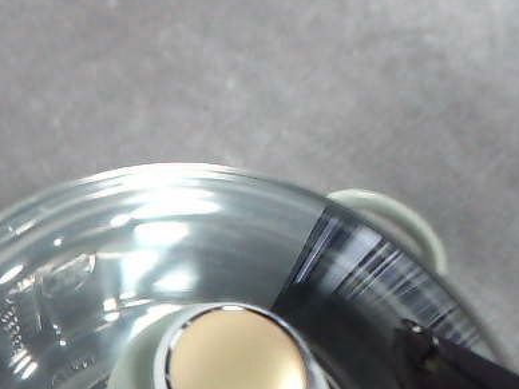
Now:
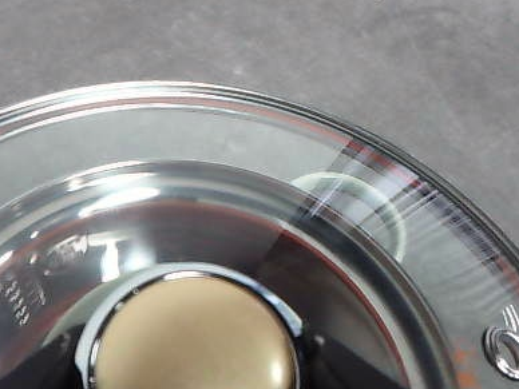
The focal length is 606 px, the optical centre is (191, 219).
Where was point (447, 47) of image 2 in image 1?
[438, 68]
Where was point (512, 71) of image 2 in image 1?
[502, 94]
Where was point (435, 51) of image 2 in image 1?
[426, 72]
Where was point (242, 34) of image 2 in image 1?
[233, 47]
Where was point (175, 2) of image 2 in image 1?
[162, 11]
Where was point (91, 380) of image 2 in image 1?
moved
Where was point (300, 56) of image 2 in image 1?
[293, 72]
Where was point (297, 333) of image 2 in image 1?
moved
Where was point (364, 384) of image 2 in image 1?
on the gripper
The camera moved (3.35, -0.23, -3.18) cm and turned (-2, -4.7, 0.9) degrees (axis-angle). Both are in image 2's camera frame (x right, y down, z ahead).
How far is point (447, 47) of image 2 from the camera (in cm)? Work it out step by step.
Match in image 1: (438, 68)
Lens distortion: small
Corrected for the turn = (438, 68) rotated by (2, 4.7, -0.9) degrees = (498, 35)
Shift in x = 498 - 447 = 51 px
Pixels from centre = 498 - 191 = 307 px
Depth = (focal length * move right - pixels from centre * move ahead) / shift = (606 * 3.35 - 307 * (-3.18)) / 51 = (2030.1 - (-976.26)) / 51 = 3006.36 / 51 = 58.9 cm
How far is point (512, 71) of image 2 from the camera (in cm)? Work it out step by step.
Match in image 1: (502, 94)
Lens distortion: small
Corrected for the turn = (502, 94) rotated by (2, 4.7, -0.9) degrees = (568, 60)
Shift in x = 568 - 512 = 56 px
Pixels from centre = 568 - 191 = 377 px
Depth = (focal length * move right - pixels from centre * move ahead) / shift = (606 * 3.35 - 377 * (-3.18)) / 56 = (2030.1 - (-1198.86)) / 56 = 3228.96 / 56 = 57.7 cm
